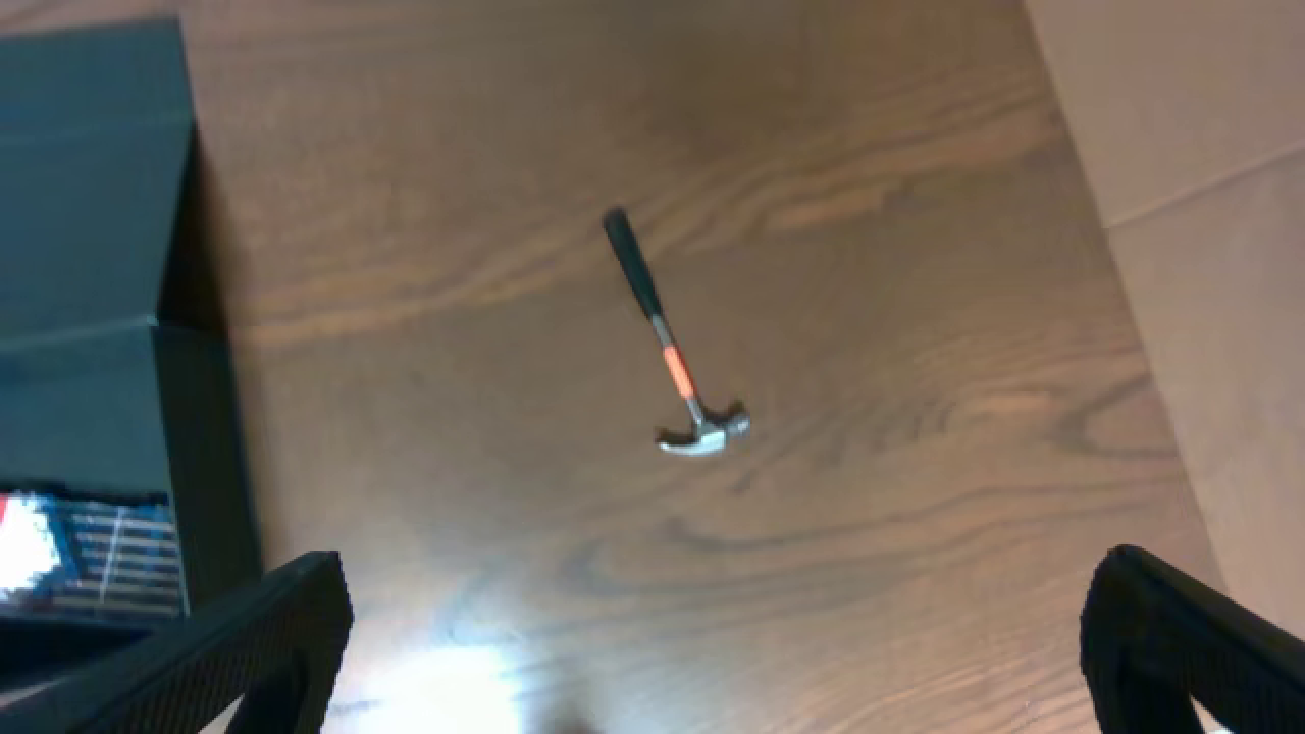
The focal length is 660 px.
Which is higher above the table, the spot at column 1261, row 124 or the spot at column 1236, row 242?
the spot at column 1261, row 124
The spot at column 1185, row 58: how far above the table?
102 mm
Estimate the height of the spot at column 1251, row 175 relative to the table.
113 mm
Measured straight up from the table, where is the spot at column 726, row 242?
0 mm
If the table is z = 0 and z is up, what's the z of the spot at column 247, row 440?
0 mm
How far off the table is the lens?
470 mm
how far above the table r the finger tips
373 mm
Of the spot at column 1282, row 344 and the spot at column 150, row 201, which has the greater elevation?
the spot at column 1282, row 344
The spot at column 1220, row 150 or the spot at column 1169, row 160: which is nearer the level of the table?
the spot at column 1169, row 160
